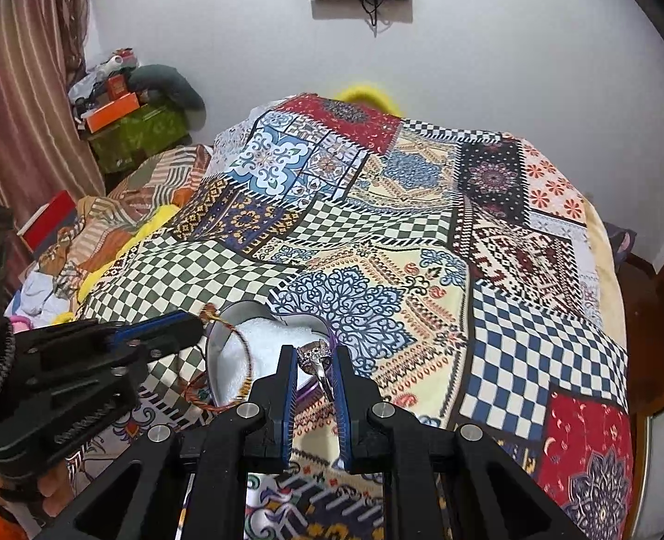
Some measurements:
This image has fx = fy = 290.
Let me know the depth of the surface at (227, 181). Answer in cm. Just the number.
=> 40.4
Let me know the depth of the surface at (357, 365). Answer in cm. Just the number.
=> 20.8
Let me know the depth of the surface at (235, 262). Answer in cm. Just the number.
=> 31.9
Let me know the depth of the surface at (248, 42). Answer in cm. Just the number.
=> 99.0
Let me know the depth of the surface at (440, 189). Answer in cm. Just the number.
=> 43.6
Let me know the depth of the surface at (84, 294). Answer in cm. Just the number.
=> 32.1
